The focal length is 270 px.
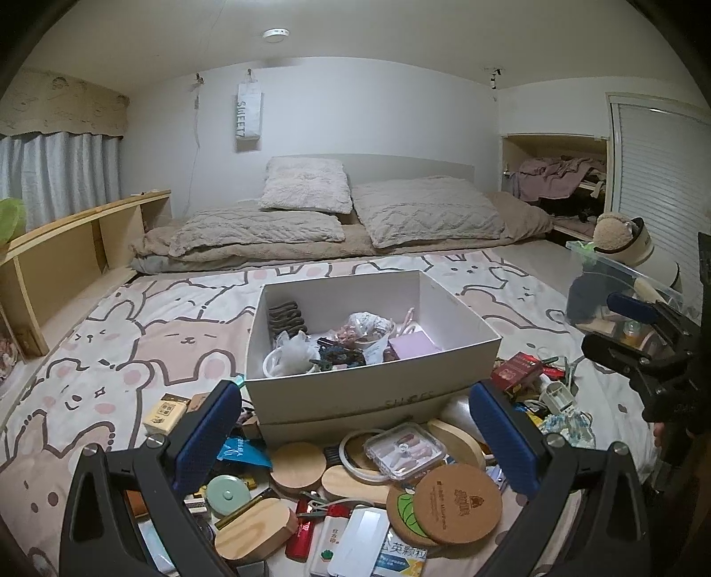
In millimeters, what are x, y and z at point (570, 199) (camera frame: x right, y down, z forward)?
(1188, -568, 1047)

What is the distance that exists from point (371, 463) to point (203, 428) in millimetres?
245

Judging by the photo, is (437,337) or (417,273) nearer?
(437,337)

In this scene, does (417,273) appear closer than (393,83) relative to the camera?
Yes

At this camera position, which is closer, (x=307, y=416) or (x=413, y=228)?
(x=307, y=416)

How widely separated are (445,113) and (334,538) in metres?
1.767

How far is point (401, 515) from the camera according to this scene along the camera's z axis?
19.6 cm

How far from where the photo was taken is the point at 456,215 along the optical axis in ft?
3.568

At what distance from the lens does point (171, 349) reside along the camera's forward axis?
47.9cm

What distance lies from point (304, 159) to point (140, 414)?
119.8cm

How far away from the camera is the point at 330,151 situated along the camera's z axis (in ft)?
4.027

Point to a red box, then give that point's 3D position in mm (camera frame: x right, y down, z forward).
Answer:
(515,370), at (240, 98, 342)

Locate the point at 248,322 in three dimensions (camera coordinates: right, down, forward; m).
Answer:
(-0.234, 0.042, 0.584)

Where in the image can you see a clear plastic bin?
[590,294]

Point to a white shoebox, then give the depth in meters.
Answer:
[355,399], 0.291 meters

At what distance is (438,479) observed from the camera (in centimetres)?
22.6

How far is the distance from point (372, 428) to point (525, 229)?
4.209 feet

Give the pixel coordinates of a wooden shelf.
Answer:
(66,248)

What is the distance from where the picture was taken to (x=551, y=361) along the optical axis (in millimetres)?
383

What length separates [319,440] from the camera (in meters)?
0.303

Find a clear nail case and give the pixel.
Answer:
(404, 448)

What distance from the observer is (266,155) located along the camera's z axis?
116.6 centimetres
